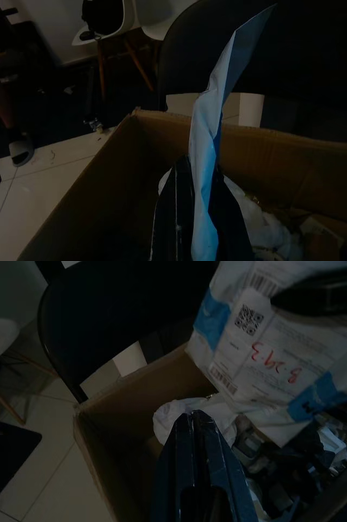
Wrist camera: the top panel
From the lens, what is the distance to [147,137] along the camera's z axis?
0.44 metres

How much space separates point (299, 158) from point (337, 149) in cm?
4.5

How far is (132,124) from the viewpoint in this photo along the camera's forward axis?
1.374 feet

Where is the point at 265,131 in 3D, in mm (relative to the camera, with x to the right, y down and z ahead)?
(128, 6, 312)

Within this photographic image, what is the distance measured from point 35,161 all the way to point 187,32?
44.93 inches

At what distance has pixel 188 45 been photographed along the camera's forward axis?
17.27 inches

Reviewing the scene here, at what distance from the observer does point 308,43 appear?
0.36 meters

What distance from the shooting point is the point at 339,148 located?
0.28 metres

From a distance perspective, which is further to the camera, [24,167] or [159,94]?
[24,167]

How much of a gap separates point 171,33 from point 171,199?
440 millimetres

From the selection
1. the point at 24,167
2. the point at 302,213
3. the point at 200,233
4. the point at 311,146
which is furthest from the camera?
the point at 24,167

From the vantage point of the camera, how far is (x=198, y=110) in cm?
8.2

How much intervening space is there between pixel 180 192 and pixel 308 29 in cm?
39.2

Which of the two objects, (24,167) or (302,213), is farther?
(24,167)

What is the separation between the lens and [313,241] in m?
0.33

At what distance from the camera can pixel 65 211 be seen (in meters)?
0.32

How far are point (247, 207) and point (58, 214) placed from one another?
0.27 metres

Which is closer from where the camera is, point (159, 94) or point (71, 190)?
point (71, 190)

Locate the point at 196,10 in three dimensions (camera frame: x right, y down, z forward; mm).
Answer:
(43, -228, 430)

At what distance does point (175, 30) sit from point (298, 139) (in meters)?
0.31

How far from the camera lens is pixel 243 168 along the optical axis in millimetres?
366

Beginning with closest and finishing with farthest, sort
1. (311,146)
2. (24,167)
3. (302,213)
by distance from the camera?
(311,146) → (302,213) → (24,167)

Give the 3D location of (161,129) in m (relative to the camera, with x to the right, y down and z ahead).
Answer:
(-0.022, 0.004, 0.399)
